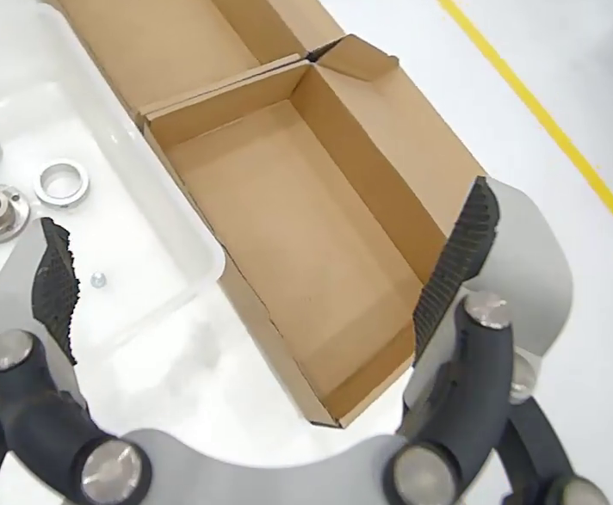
Q1. distance from the spot at (56, 79) to the spot at (87, 209), in meters? Tell me briefly.
A1. Best guess: 0.157 meters.

Q2. Along the viewing direction, how far away is the spot at (348, 399), in meters? Tell me briefly.
A2. 0.380 meters or so.

Q3. Estimate the camera's range to the spot at (73, 52). Give it in meters. Tell me briefly.
A3. Depth: 0.332 meters.

Q4. what depth is the spot at (87, 209) at
Give it in meters. Tell me briefly.
A4. Approximately 0.385 meters.

Q5. Say how far the spot at (73, 52) is from the spot at (283, 194). Give it in meters. Answer in a sentence.
A5. I'd say 0.251 meters.

Q6. What's the depth to the spot at (283, 194), in meters? Answer in a sentence.
A6. It's roughly 0.469 meters from the lens.

Q7. Say which is nearer to the lens: the spot at (196, 53) or the spot at (56, 79). Answer in a sentence.
A7. The nearer one is the spot at (56, 79).

Q8. Give me the range from the camera to the spot at (109, 68). Give it in meters. Answer in a sentence.
A8. It's 0.431 meters away.

